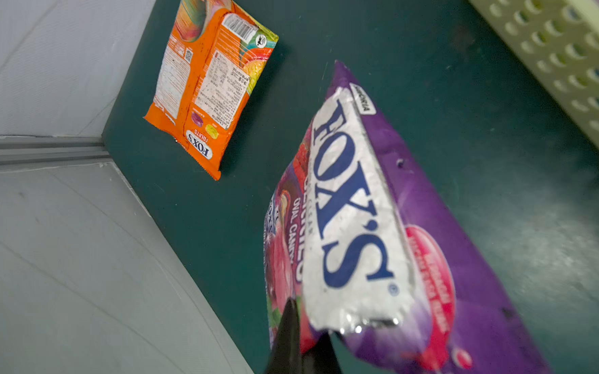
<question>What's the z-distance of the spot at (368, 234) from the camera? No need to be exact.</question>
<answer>6 cm</answer>
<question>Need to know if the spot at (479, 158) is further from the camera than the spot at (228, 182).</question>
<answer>nope</answer>
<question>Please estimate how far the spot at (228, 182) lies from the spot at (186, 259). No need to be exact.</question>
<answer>15 cm</answer>
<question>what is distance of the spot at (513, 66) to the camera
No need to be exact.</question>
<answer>16 cm</answer>
